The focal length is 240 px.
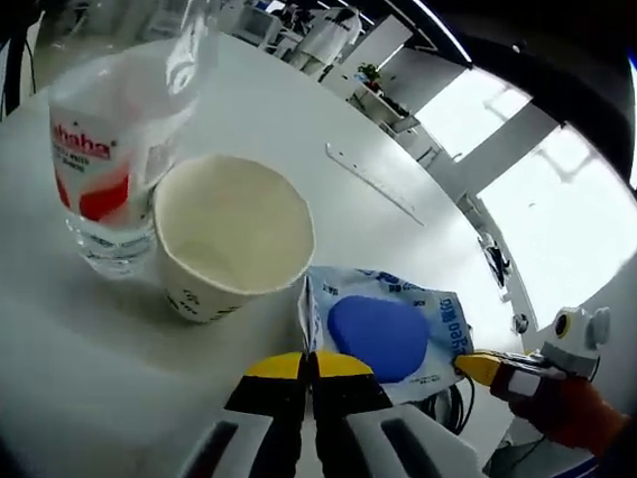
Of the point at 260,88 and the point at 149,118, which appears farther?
the point at 260,88

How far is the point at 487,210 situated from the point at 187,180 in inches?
120.25

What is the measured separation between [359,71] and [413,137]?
131.1 centimetres

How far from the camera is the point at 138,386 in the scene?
0.081m

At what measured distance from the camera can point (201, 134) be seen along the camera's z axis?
0.718 ft

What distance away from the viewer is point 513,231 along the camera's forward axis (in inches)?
77.36

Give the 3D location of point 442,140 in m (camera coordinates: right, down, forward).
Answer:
(1.990, -1.579, 3.185)

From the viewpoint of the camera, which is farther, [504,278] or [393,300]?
[504,278]

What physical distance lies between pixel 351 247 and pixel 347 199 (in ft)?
0.294

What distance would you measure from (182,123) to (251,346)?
0.134 metres

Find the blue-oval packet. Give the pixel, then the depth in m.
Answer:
[382,333], 0.185 m

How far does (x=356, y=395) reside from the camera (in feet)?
0.220

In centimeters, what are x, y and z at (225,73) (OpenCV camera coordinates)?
(-17.4, -32.2, 34.9)

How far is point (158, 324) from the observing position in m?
0.109

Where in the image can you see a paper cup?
[230, 236]

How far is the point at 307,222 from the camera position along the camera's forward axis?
11.3cm

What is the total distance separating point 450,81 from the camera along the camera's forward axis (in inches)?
126.99

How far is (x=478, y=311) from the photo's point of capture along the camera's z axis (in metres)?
0.509
